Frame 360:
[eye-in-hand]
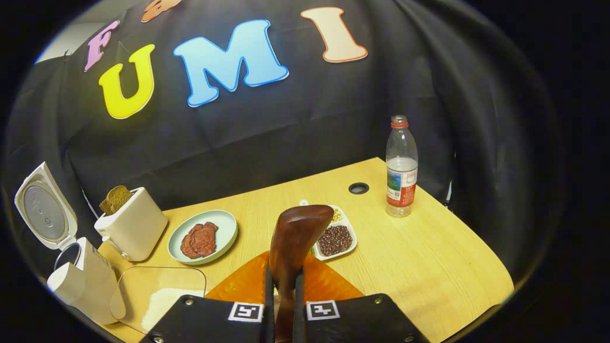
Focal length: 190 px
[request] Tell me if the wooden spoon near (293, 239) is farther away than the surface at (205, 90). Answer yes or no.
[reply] no
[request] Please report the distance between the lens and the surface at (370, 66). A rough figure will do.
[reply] 525 mm
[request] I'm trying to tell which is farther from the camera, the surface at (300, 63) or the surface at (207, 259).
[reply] the surface at (300, 63)
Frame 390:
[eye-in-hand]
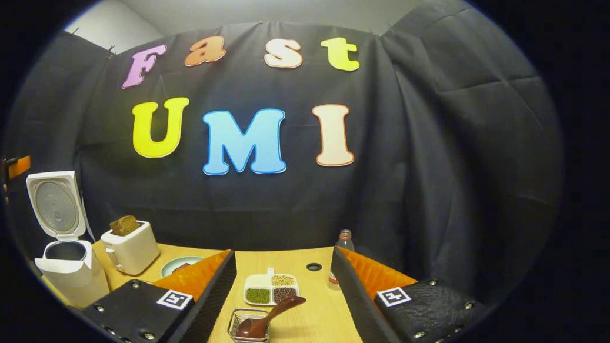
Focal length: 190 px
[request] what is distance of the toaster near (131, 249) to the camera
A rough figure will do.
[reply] 339 mm
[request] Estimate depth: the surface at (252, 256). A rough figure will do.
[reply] 618 mm
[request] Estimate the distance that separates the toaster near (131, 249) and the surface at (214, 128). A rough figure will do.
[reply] 616 mm
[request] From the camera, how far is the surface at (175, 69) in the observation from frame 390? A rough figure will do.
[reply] 644 mm
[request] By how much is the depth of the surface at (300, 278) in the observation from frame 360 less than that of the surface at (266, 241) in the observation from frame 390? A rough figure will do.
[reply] 636 mm
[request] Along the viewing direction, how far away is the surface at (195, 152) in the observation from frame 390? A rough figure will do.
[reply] 687 mm
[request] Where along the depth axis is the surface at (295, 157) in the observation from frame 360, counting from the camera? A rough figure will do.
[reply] 625 mm
